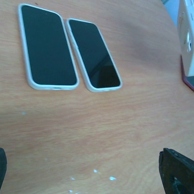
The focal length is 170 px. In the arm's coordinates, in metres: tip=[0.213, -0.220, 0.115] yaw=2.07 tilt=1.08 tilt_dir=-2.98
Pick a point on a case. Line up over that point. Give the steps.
Case: at (190, 35)
Going straight down, the gripper lands at: (29, 174)
Error right in the image ~ 0.155 m
Error up in the image ~ 0.176 m
Image right, in the arm's axes = (cos(yaw), sin(yaw)) = (cos(2.07), sin(2.07)) = (-0.479, 0.878)
Image up, in the arm's axes = (-sin(yaw), cos(yaw)) = (-0.878, -0.479)
Move = error right * image right + error up * image up = 0.155 * (-0.479, 0.878) + 0.176 * (-0.878, -0.479) = (-0.229, 0.052) m
Goal = tip + move = (0.213, -0.220) + (-0.229, 0.052) = (-0.016, -0.168) m
Distance to move = sqrt((-0.229)**2 + 0.052**2) = 0.235 m
Already lined up (within 0.02 m)? 0.235 >= 0.02, so no
